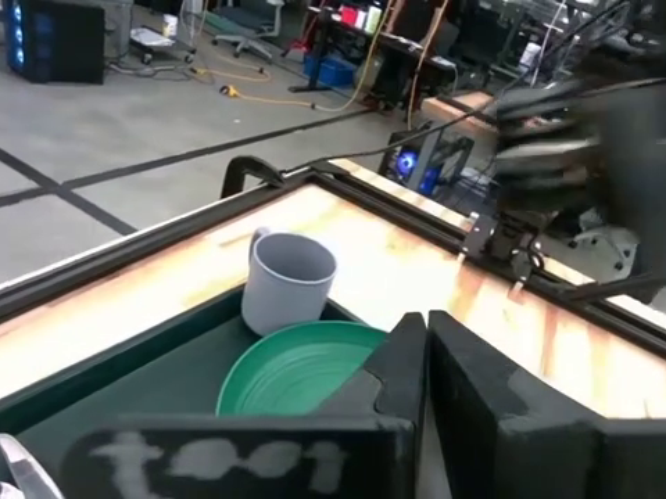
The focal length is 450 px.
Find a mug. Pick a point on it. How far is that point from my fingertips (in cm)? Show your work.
Where the fingertips would meet: pixel (430, 333), depth: about 11.0 cm
Mug: pixel (282, 298), depth: about 44.8 cm
Ahead = object depth - fingertip depth = 44.8 - 11.0 = 33.8 cm
Right of the fingertips: about -11.6 cm
Down from the fingertips: about 2.5 cm
Straight-line distance = sqrt(ahead^2 + right^2 + down^2) = sqrt(33.8^2 + (-11.6)^2 + 2.5^2) = 35.8 cm
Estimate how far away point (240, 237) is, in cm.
65.2
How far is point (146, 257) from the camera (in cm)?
54.1
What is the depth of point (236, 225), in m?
0.677
